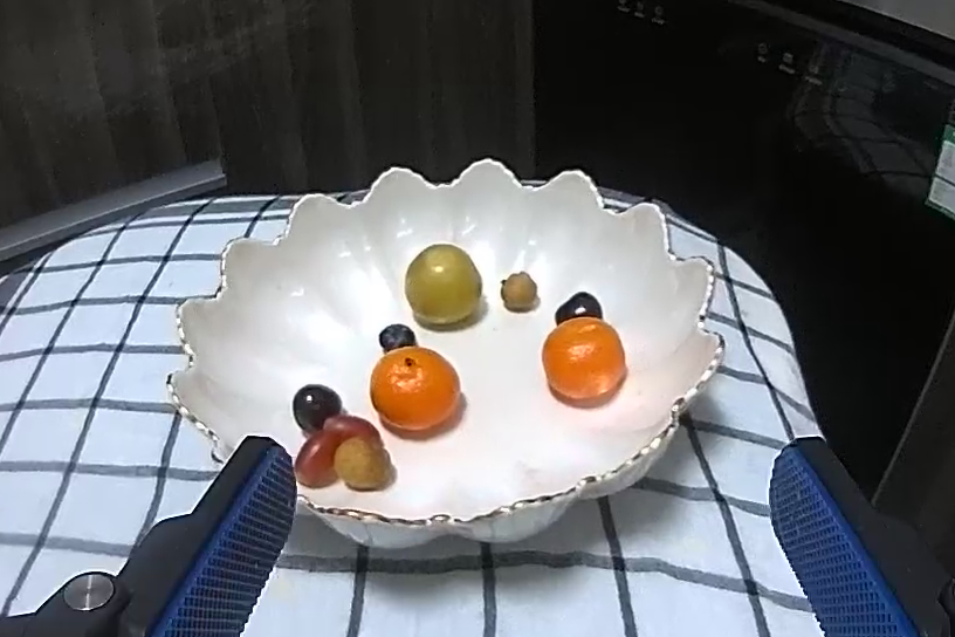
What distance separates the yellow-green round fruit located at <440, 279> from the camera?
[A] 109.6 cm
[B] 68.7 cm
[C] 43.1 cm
[C]
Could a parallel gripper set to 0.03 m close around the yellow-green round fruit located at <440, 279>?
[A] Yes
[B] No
[B]
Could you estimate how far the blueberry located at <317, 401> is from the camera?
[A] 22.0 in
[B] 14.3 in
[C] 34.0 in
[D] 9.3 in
[B]
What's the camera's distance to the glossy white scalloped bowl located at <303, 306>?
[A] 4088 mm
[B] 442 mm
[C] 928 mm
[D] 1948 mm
[B]
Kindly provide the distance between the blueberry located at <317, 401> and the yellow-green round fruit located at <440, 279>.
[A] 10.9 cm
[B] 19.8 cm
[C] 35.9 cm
[A]
